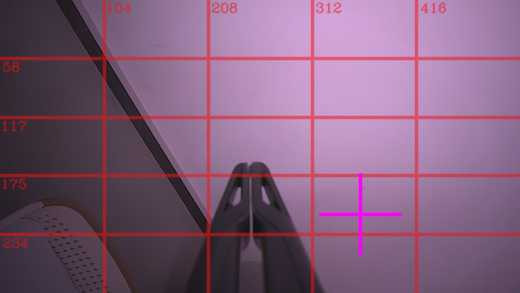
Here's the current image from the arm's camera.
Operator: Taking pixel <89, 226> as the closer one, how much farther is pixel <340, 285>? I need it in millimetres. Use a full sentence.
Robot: Pixel <340, 285> is more remote from the camera than pixel <89, 226> by 648 mm.
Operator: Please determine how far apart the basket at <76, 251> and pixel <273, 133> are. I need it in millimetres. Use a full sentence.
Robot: The straight-line distance between the basket at <76, 251> and pixel <273, 133> is 533 mm.
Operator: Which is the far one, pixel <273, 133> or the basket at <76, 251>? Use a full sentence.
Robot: Looking at pixel <273, 133> and the basket at <76, 251>, the one further back is pixel <273, 133>.
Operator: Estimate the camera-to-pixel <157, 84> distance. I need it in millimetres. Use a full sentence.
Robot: The estimated depth of pixel <157, 84> from the camera is 709 mm.
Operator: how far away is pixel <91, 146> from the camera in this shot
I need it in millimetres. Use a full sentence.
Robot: Relative to the camera, pixel <91, 146> sits at a depth of 600 mm.
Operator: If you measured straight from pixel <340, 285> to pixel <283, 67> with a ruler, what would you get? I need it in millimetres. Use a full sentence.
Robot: The distance of pixel <340, 285> from pixel <283, 67> is about 879 mm.
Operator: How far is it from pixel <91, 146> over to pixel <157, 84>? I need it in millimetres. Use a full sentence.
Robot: A straight line from pixel <91, 146> to pixel <157, 84> would be 238 mm long.
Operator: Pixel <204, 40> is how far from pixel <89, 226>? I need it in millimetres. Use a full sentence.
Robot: The vector from pixel <89, 226> to pixel <204, 40> has a length of 484 mm.
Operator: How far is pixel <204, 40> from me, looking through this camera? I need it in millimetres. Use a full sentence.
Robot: The camera is separated from pixel <204, 40> by 647 mm.
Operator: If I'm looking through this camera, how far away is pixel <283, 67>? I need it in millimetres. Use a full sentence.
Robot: Pixel <283, 67> has a depth from the camera of 669 mm.
